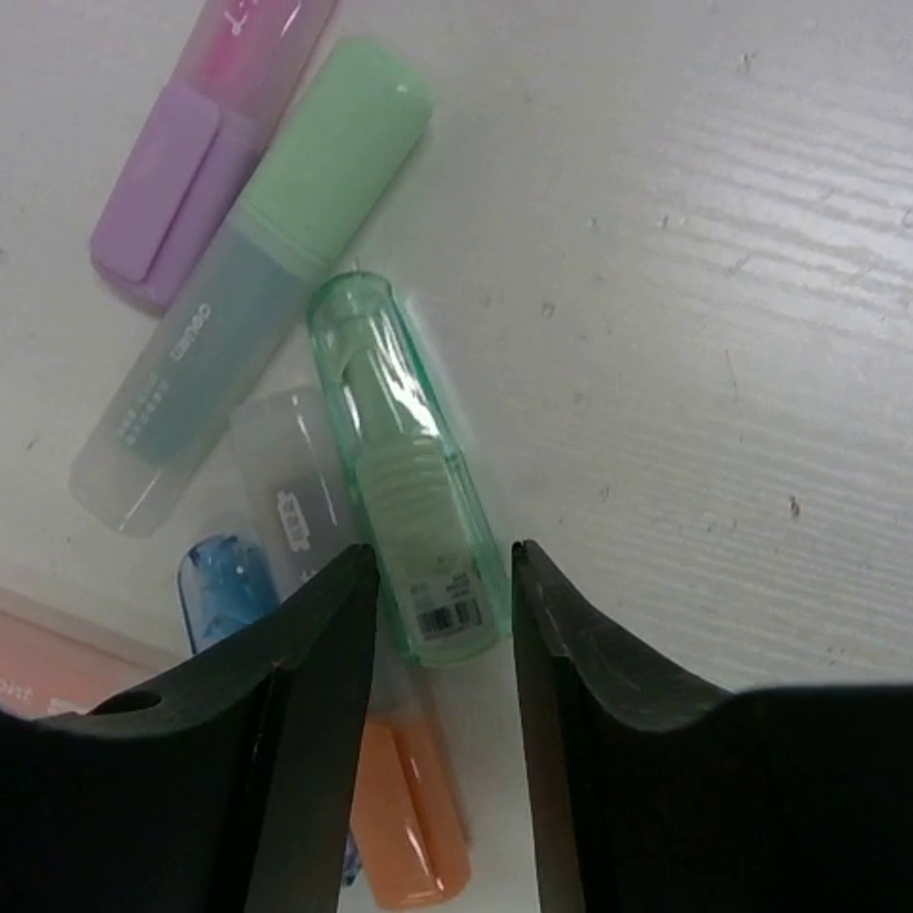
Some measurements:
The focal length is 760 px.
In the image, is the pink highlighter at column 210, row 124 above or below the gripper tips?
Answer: above
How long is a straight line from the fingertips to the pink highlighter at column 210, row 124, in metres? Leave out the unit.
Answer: 0.103
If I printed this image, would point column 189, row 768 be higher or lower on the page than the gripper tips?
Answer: lower
